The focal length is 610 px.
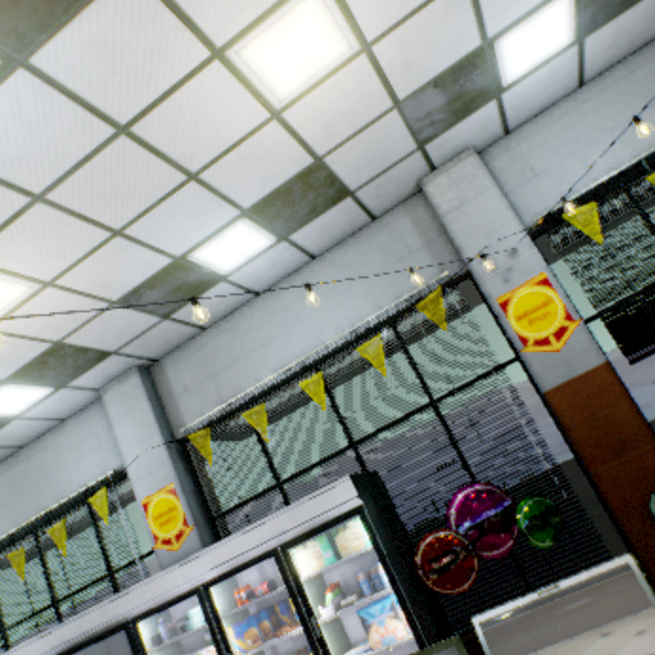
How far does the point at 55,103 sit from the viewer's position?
404cm

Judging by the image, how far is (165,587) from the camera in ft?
21.1

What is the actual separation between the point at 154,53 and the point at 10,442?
6.72 meters

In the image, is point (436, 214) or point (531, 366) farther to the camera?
point (436, 214)

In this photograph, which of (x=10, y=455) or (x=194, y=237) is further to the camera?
(x=10, y=455)

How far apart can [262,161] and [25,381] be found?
4100mm

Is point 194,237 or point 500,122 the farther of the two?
point 500,122

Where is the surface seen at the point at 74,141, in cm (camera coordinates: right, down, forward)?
(-181, -132, 438)

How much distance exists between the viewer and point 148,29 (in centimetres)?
387

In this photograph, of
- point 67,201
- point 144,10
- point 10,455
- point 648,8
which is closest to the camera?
point 144,10

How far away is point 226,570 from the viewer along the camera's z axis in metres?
6.23

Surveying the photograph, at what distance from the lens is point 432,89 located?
5.68 meters

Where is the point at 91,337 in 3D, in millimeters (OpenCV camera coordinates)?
(-2731, 134, 7007)

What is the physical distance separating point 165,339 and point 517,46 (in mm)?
5225

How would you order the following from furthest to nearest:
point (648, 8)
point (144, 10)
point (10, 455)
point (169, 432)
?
point (10, 455) → point (169, 432) → point (648, 8) → point (144, 10)

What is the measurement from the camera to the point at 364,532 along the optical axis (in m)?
5.86

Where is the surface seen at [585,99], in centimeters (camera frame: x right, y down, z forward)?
(283, -249, 676)

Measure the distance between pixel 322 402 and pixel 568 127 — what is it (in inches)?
162

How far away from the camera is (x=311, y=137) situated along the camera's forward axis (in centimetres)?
551

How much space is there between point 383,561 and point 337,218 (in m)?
3.75

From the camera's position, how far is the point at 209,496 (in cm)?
804

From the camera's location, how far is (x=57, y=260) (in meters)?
5.48

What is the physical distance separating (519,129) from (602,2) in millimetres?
1557
